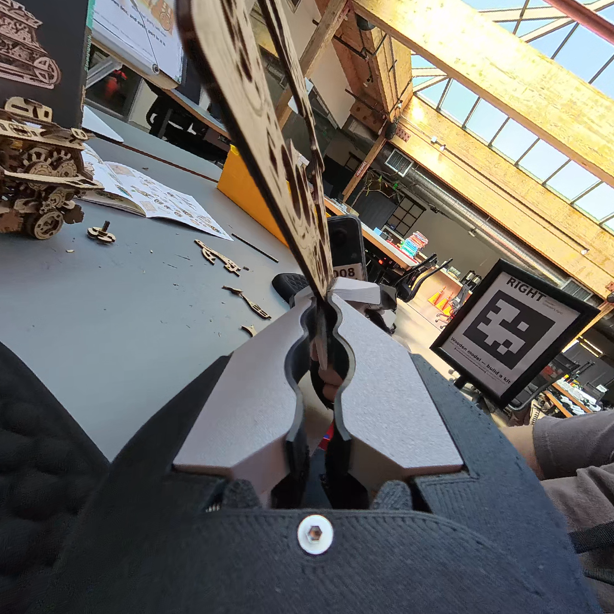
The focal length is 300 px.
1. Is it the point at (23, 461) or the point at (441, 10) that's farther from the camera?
It's the point at (441, 10).
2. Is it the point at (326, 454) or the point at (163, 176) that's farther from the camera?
It's the point at (163, 176).
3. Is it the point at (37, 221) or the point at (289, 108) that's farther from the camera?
It's the point at (289, 108).
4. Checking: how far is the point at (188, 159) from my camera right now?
Somewhere near 83.9 cm.
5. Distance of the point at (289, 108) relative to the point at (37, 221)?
Straight line: 526.2 cm.
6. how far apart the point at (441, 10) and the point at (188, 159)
Somewhere around 477.1 cm.
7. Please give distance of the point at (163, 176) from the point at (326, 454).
Looks like 56.8 cm.
